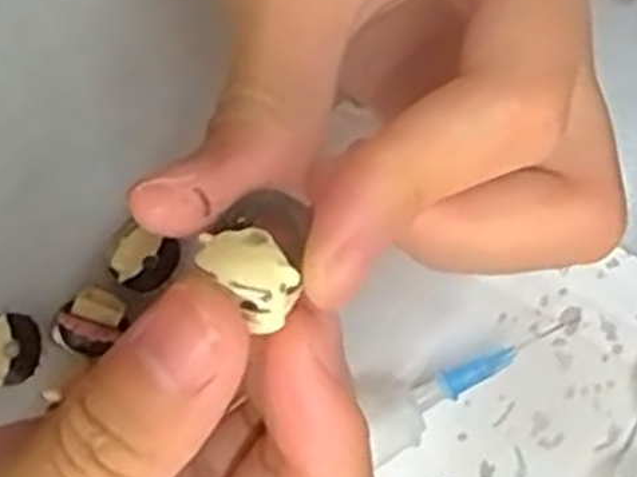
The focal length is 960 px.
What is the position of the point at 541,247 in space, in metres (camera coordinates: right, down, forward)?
(0.036, 0.001, 0.156)

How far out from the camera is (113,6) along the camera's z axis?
0.241 meters

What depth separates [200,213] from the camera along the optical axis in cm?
13.4

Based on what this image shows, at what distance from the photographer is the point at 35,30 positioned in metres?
0.244

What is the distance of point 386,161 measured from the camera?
133 mm

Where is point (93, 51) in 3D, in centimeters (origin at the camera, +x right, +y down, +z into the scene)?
(-5.7, -4.8, 24.1)

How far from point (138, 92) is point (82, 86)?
15 mm

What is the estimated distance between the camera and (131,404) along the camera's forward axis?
0.133 meters

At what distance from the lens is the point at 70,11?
0.243 m

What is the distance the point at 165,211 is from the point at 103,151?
0.365ft

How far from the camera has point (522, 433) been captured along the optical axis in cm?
23.0

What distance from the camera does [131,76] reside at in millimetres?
239

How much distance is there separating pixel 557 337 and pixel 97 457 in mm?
133

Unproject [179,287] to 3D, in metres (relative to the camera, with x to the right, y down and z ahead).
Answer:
(-0.018, 0.006, 0.129)

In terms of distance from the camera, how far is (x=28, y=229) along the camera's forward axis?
23.7cm
